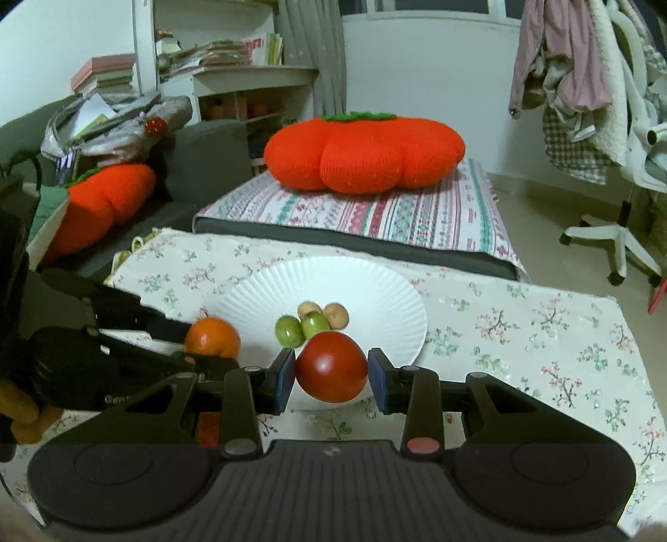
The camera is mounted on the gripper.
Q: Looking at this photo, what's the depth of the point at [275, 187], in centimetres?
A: 55 centimetres
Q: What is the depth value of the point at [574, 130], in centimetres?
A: 65 centimetres
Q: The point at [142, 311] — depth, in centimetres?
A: 19 centimetres
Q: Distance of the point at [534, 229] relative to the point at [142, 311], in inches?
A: 60 inches
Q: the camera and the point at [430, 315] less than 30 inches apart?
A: Yes
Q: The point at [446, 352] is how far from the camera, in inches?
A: 12 inches
